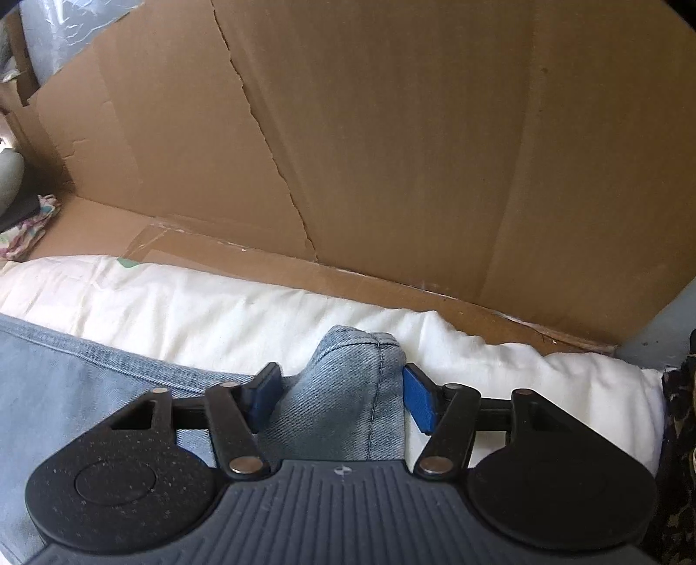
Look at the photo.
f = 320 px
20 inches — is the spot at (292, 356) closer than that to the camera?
Yep
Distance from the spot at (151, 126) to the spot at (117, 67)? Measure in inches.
2.5 inches
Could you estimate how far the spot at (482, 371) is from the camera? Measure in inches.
5.6 inches
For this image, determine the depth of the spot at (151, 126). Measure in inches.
7.1 inches
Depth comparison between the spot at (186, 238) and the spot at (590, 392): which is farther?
The spot at (186, 238)
